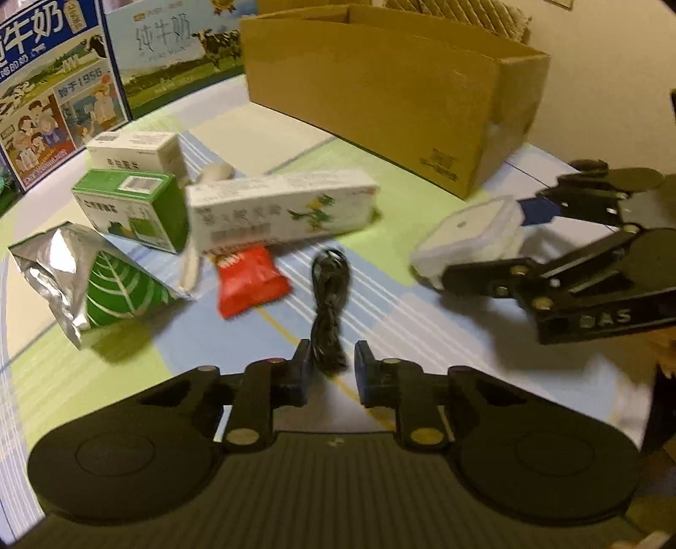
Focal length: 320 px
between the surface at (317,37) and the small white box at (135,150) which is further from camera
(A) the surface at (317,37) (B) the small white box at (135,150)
A
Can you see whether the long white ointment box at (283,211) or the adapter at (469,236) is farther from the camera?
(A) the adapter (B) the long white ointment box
B
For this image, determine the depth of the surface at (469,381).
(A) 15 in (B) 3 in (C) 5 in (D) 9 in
B
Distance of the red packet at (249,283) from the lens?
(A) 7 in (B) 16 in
A
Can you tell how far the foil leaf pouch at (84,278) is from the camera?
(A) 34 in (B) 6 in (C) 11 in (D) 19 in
B
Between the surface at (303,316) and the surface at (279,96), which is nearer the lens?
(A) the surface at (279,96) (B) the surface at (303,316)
B
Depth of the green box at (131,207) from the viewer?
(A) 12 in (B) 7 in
B
